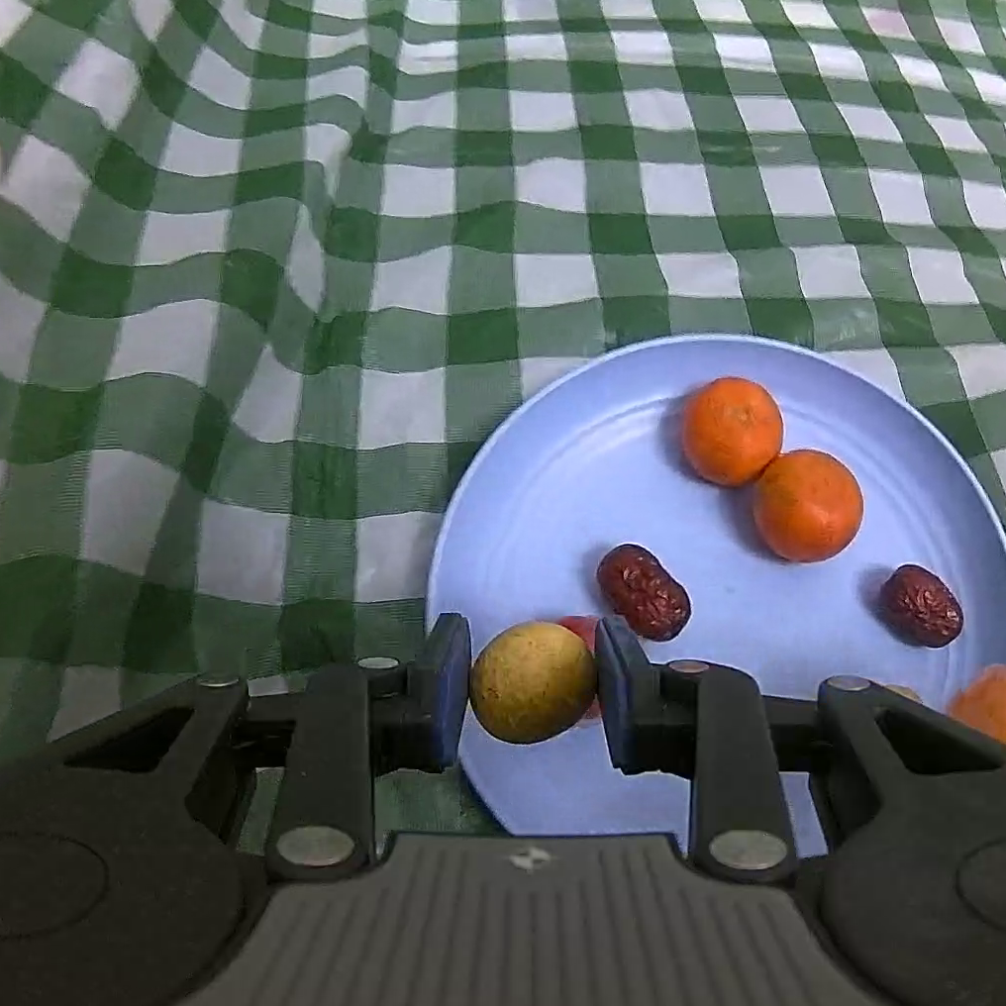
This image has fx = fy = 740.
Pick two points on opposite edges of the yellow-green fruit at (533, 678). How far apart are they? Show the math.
Real span ≈ 2.3 cm
Opposite edges: (533, 622), (533, 743)
Span in pixels = 743 − 622 = 121 px
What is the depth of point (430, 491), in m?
0.256
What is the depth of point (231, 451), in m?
0.232
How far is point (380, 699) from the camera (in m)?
0.100
